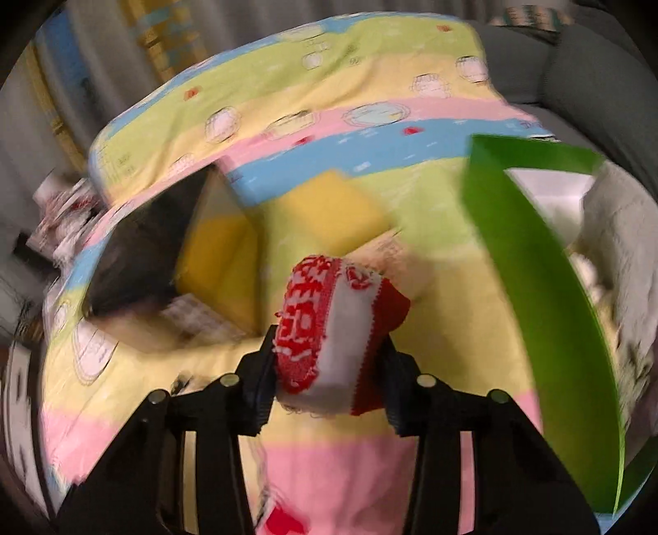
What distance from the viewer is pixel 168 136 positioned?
412 millimetres

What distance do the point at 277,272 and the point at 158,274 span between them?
0.114 meters

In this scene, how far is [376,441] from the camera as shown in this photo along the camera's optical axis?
124mm

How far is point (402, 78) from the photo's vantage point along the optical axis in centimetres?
38.1

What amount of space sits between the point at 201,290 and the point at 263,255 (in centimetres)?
11.1

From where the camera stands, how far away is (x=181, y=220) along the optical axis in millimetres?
132

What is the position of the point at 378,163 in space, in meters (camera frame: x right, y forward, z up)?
(0.055, 0.273, 0.123)

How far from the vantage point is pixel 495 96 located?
0.366 m

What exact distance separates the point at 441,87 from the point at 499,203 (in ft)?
1.402

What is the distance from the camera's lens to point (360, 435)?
5.07 inches

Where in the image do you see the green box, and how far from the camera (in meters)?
(534, 263), 0.110 meters

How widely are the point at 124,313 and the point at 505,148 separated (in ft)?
1.026

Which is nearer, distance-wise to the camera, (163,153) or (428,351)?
(428,351)

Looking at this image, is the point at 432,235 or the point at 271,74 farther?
the point at 271,74

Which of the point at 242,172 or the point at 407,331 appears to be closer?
the point at 407,331

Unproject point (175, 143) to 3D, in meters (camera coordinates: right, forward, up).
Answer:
(-0.340, 0.426, 0.275)

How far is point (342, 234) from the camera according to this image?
0.186 m

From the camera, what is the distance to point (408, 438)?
120mm

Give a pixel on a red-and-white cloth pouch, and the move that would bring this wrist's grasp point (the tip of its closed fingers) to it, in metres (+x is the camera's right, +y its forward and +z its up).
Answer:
[333, 329], offset (0.000, -0.036, 0.014)
